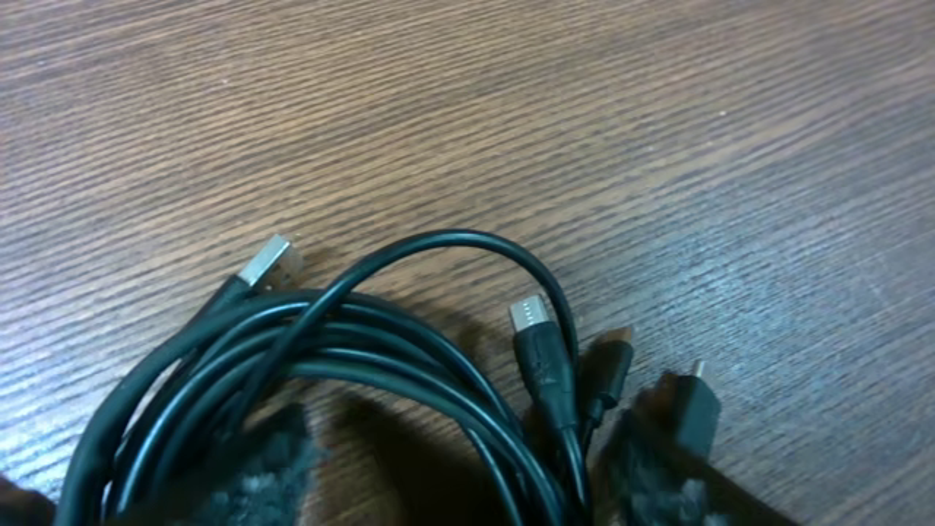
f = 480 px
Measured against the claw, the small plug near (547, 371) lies right.
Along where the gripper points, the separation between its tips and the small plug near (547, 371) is 0.007 m.
